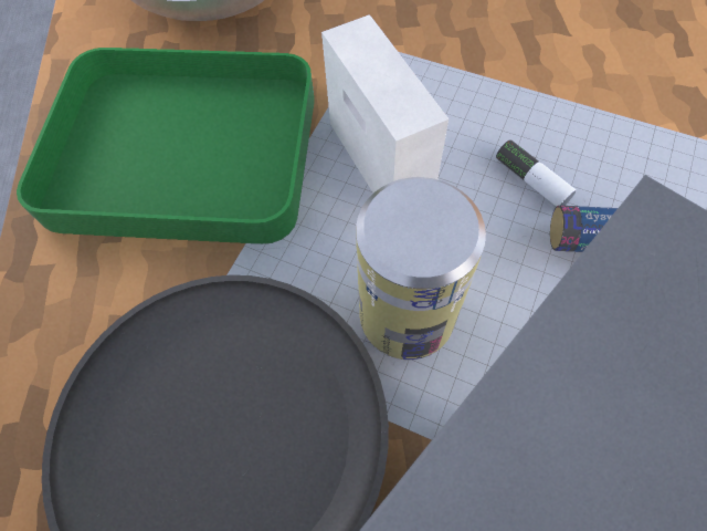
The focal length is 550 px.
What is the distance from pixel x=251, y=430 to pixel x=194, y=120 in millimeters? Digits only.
270
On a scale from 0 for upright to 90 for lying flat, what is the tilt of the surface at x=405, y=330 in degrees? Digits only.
0
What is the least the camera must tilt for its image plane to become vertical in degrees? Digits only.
63
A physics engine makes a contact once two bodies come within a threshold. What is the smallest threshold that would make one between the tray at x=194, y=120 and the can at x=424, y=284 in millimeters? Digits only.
77
